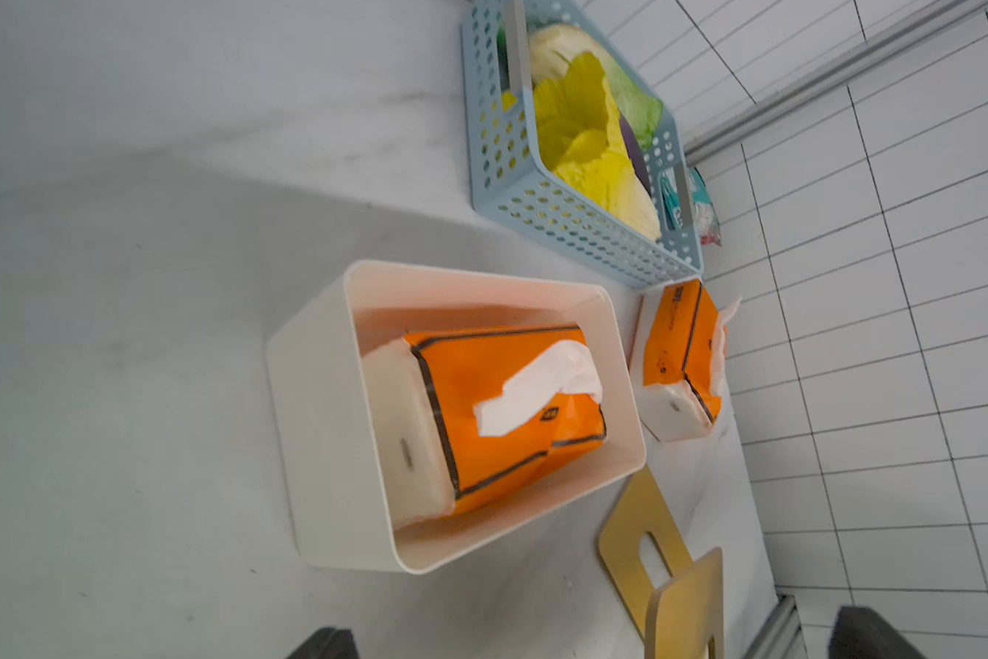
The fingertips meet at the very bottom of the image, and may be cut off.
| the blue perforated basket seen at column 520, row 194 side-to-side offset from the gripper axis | Left by 1.4in |
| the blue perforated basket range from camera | 15.5in |
